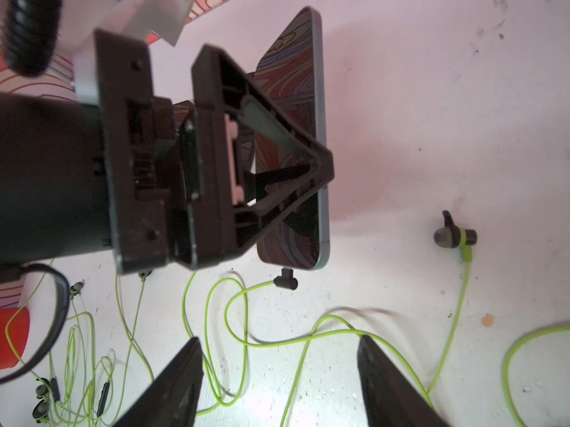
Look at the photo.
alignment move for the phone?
right by 0 centimetres; up by 9 centimetres
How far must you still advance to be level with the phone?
~12 centimetres
